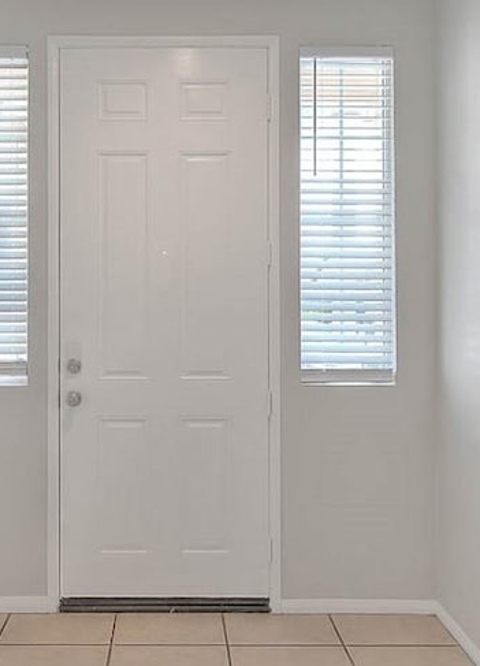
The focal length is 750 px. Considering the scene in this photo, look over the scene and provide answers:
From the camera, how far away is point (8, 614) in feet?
10.1

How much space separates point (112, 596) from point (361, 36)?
2.61 meters

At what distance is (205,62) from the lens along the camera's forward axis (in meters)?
3.15

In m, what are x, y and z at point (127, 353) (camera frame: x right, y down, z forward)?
(-0.48, 0.09, 3.15)

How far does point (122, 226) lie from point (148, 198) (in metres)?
0.16

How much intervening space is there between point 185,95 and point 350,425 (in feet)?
5.15

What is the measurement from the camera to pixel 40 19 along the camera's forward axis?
121 inches

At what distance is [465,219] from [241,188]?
2.95 ft

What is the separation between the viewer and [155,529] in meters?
3.17

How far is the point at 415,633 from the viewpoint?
10.1 ft

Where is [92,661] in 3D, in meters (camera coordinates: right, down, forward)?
(-0.55, 1.21, 2.71)

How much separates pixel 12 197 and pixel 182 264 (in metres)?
0.78

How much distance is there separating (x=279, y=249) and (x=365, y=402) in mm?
747

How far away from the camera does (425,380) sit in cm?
326

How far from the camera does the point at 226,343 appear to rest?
3.18m

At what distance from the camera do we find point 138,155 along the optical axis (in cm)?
312

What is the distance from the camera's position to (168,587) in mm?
3170

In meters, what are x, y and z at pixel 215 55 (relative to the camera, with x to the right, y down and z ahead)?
(-0.11, -1.17, 3.15)
